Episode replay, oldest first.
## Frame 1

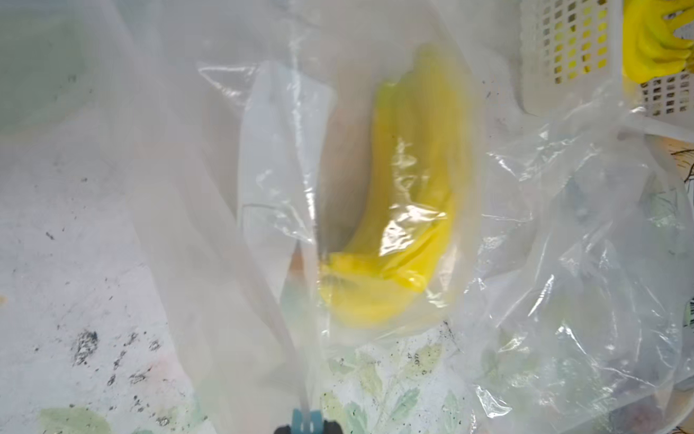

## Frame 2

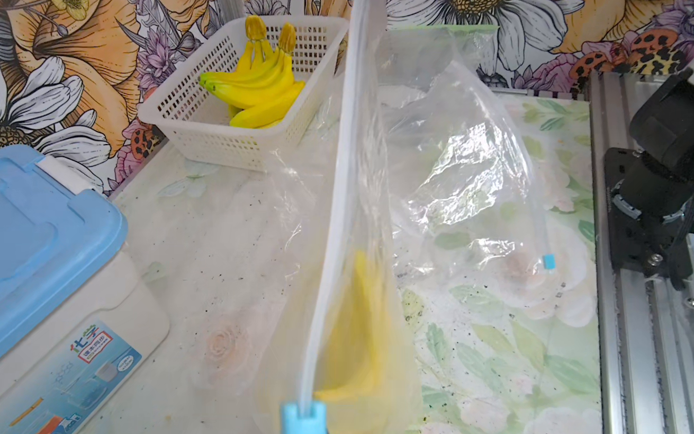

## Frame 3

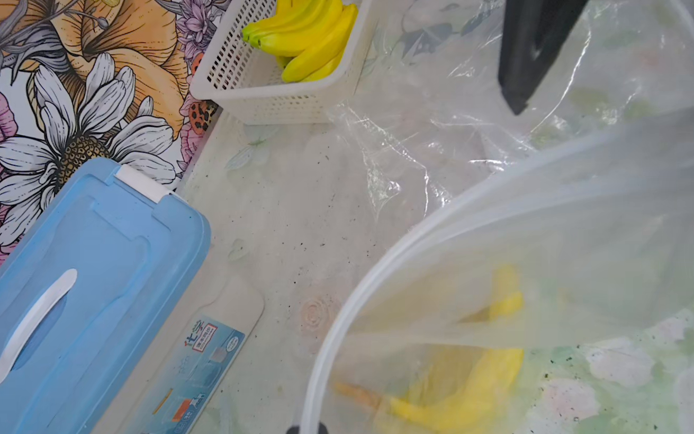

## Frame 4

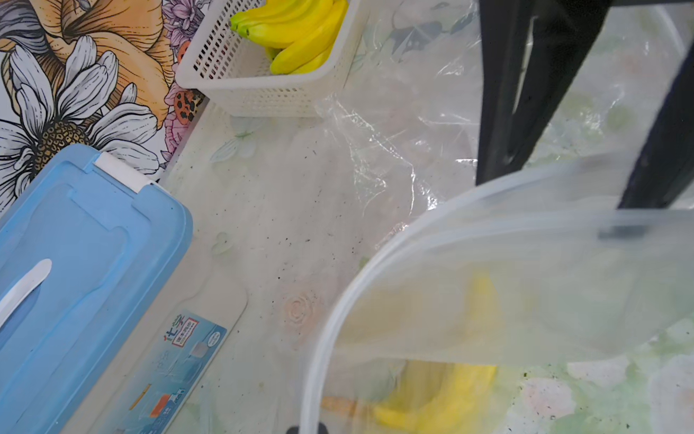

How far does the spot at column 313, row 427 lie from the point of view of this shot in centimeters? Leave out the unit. 8.2
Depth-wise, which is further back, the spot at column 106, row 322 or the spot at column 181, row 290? spot at column 181, row 290
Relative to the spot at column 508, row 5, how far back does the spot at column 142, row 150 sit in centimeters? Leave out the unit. 47.1
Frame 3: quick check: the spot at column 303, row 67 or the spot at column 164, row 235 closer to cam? spot at column 164, row 235
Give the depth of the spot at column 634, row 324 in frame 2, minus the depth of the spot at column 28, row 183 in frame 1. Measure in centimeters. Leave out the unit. 22.7
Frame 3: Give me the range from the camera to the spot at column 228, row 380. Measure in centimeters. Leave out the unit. 41.1
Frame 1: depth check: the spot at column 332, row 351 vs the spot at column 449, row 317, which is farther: spot at column 449, row 317
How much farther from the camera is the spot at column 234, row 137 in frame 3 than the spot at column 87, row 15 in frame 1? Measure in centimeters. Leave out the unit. 43.7
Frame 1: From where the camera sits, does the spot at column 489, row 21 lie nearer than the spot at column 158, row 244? no
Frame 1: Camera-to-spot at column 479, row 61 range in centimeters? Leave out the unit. 41.1
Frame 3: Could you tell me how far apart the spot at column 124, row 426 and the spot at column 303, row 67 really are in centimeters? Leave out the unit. 49.1
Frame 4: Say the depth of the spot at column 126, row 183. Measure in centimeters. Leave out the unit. 32.6
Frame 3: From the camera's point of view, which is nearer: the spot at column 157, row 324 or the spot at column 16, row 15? spot at column 157, row 324
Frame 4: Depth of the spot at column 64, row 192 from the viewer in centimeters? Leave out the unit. 35.0
